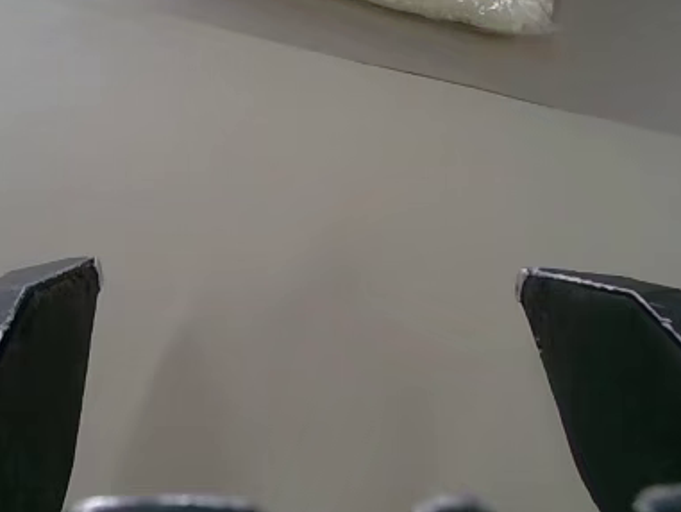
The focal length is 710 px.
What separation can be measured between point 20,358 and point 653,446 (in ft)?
0.212

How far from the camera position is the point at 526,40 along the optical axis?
0.226m

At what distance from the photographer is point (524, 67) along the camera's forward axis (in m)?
0.217

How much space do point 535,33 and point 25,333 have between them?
0.648 feet

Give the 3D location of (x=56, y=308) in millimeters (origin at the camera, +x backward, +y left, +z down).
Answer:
(-78, 33, 6)

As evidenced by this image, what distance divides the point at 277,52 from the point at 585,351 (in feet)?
0.470

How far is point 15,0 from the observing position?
20.2 cm

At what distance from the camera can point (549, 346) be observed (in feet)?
0.323

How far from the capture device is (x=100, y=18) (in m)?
0.202

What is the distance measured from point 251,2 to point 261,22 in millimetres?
11

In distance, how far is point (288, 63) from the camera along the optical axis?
20.2cm

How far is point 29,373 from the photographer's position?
68mm

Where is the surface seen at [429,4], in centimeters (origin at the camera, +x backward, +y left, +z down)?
(-22.0, -2.7, -7.7)

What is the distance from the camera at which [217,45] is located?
20.2cm

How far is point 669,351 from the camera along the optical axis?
73 millimetres

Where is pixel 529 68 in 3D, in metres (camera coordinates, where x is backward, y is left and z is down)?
(-0.217, -0.056, -0.056)
